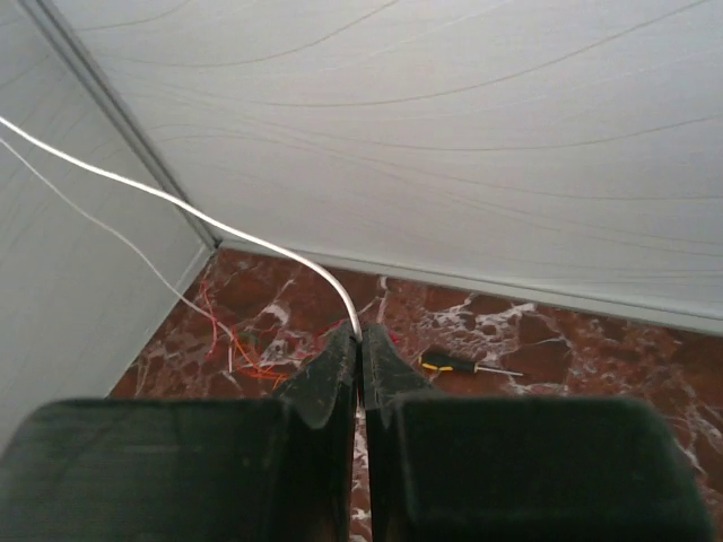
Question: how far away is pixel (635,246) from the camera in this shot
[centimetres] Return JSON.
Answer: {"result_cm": 55.7}

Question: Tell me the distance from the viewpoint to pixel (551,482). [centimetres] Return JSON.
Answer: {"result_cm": 3.0}

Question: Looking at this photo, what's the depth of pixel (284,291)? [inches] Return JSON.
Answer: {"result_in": 32.9}

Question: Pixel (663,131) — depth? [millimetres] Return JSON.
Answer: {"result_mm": 428}

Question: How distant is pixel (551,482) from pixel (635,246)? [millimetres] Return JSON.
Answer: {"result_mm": 625}

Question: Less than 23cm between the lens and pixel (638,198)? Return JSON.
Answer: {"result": false}

